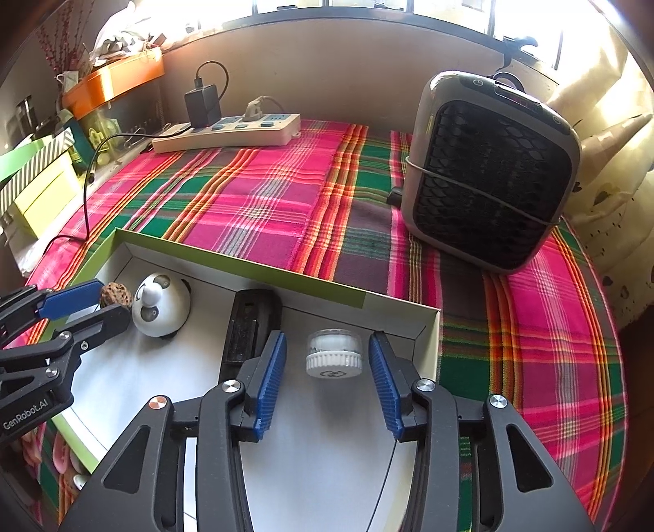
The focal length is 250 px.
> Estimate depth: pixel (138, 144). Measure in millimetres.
382 millimetres.
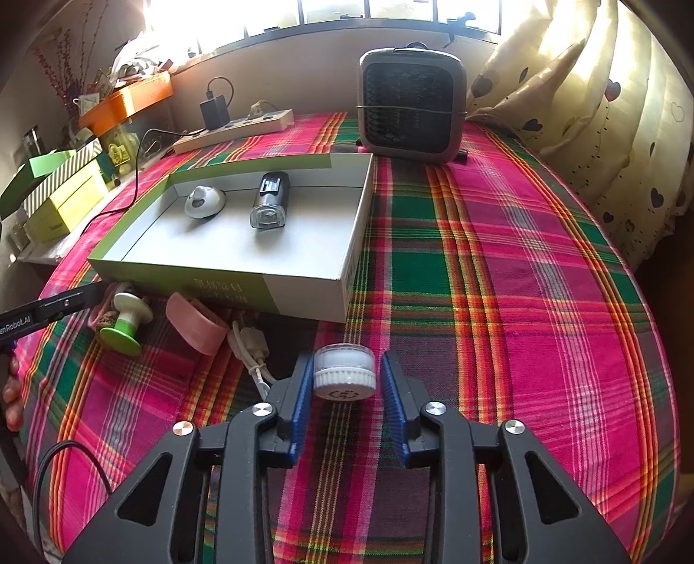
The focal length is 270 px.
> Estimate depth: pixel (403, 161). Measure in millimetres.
269 millimetres.
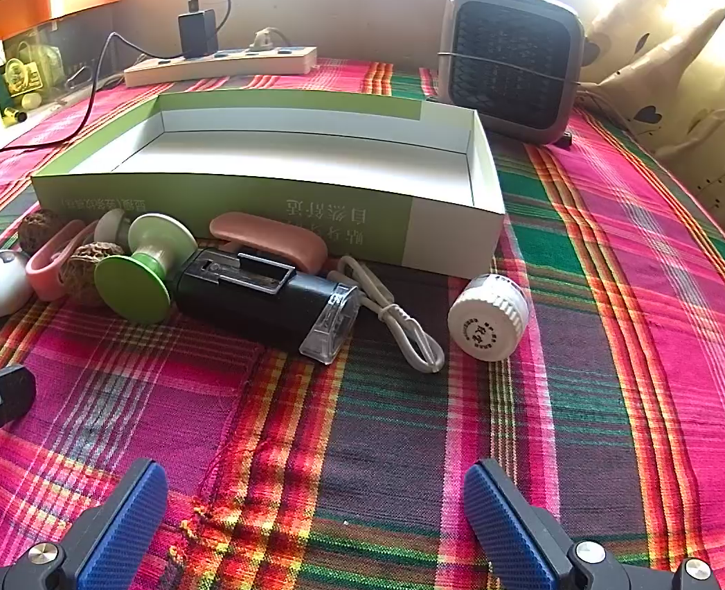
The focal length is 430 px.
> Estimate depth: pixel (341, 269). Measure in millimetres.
168 millimetres.
